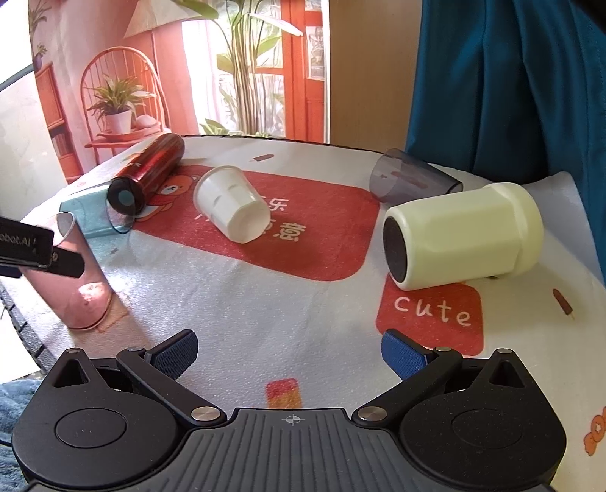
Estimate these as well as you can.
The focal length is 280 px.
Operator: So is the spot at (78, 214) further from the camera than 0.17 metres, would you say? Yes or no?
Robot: Yes.
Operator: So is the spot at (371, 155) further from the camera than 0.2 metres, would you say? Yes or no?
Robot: Yes.
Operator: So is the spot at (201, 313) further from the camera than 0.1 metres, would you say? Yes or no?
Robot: Yes.
